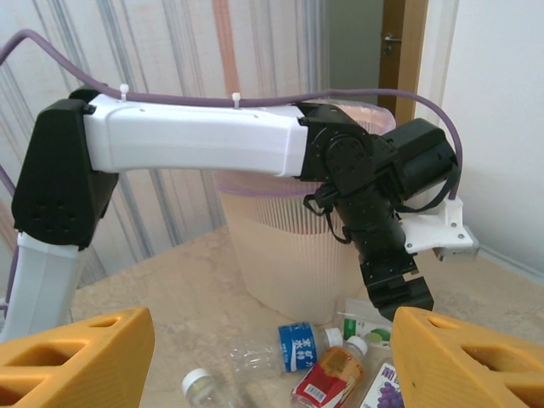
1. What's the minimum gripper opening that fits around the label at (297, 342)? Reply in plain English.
My estimate is 47 millimetres.
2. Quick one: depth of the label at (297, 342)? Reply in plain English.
Roughly 461 millimetres from the viewpoint.
